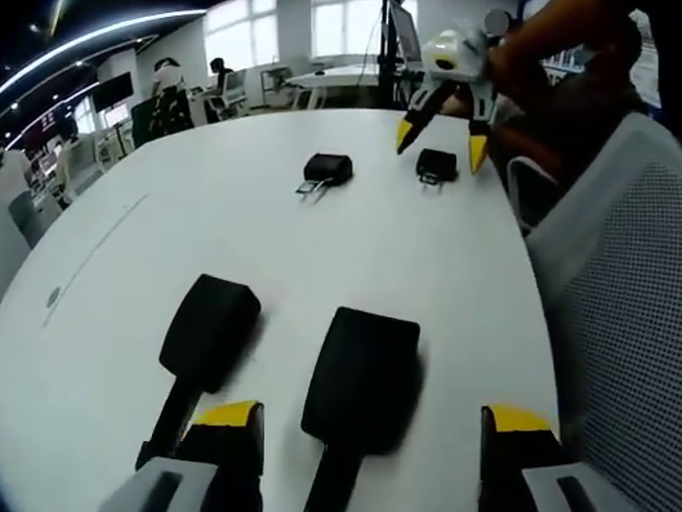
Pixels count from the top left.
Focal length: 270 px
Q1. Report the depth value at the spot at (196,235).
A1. 27.6 centimetres, roughly.

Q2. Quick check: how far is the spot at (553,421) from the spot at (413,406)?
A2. Straight line: 9.4 centimetres.

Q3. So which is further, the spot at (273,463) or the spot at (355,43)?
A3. The spot at (355,43), by depth.

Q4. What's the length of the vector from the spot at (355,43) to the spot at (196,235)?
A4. That's roughly 424.9 centimetres.

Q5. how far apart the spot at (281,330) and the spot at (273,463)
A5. I'd say 8.9 centimetres.

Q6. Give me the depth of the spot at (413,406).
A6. Estimated at 13.2 centimetres.

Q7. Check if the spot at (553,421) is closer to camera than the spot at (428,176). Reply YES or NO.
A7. YES

